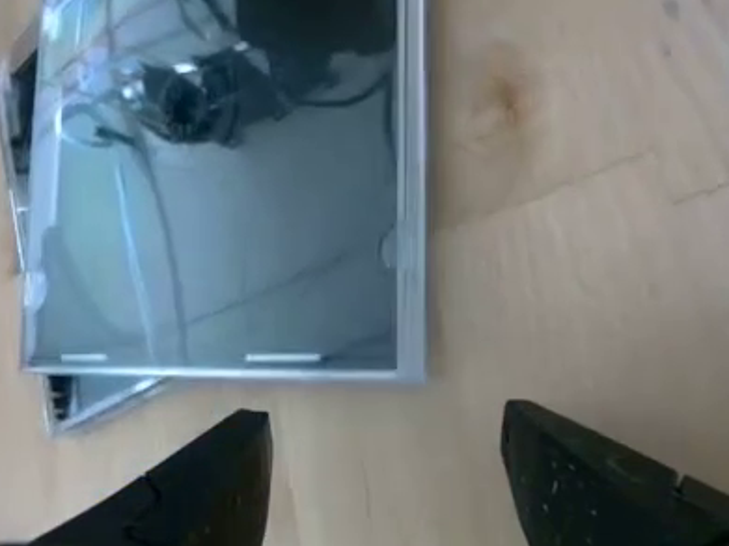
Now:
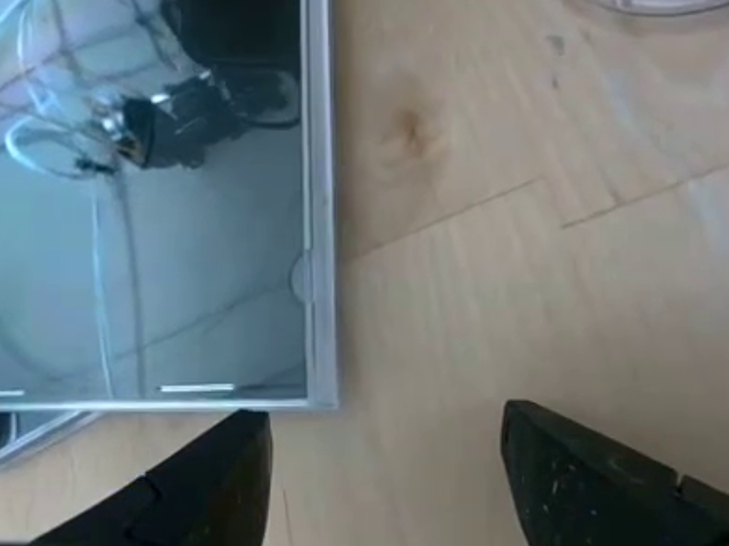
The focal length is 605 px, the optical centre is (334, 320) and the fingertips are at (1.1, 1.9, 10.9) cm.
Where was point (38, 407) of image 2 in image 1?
[120, 371]
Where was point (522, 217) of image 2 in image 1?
[628, 192]
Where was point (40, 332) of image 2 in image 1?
[119, 298]
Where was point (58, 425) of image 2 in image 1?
[139, 390]
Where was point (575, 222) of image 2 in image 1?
[686, 198]
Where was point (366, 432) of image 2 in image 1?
[452, 410]
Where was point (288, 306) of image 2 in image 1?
[375, 275]
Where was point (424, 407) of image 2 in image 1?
[513, 385]
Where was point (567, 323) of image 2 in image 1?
[672, 304]
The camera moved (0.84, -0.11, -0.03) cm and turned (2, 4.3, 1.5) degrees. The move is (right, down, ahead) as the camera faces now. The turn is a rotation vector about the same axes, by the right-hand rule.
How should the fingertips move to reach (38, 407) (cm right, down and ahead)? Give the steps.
In image 1: (120, 371)
Lens distortion: small, but the parallax is too slight for a reliable depth
Depth ≈ 16.3 cm
Right of the camera = (x − centre x) × depth ÷ focal length = (38 − 334) × 16.3 ÷ 605 = -8.0 cm
Down from the camera = (y − centre y) × depth ÷ focal length = (407 − 320) × 16.3 ÷ 605 = 2.3 cm
Offset = (right, down, depth) − fingertips = (-8.0, 2.3, 16.3) − (1.1, 1.9, 10.9) = (-9.1, 0.4, 5.4) cm
Between the fingers? no
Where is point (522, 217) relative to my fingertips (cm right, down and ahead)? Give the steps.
In image 1: (628, 192)
Lens distortion: small
With the camera's turn undone = (628, 192) rotated by (-2, -4.3, -1.5) degrees = (569, 211)
Shift in x = 569 − 522 = 47 px
Pixels from centre = 569 − 334 = 235 px
Depth = (focal length × move right − pixels from centre × move ahead) ÷ shift = (605 × 0.84 − 235 × (-0.03)) ÷ 47 = (508.2 − (-7.05)) ÷ 47 = 515.25 ÷ 47 = 11.0 cm
Right of the camera = (x − centre x) × depth ÷ focal length = (522 − 334) × 11.0 ÷ 605 = 3.4 cm
Down from the camera = (y − centre y) × depth ÷ focal length = (217 − 320) × 11.0 ÷ 605 = -1.9 cm
Offset = (right, down, depth) − fingertips = (3.4, -1.9, 11.0) − (1.1, 1.9, 10.9) = (2.3, -3.8, 0.1) cm
Between the fingers? no
